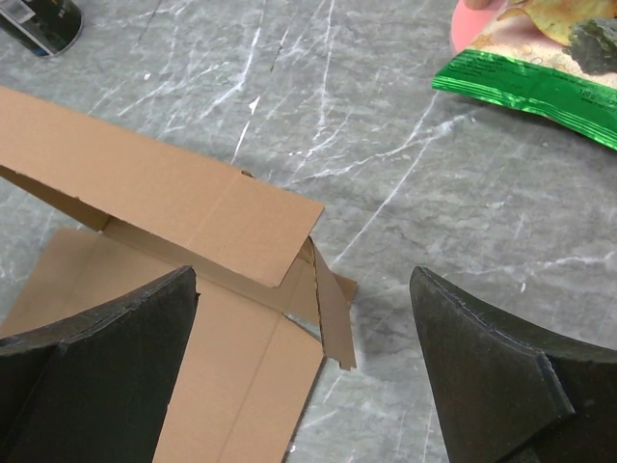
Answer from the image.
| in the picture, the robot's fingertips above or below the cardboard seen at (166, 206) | Below. |
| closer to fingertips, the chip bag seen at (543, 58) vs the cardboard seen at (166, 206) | The cardboard. |
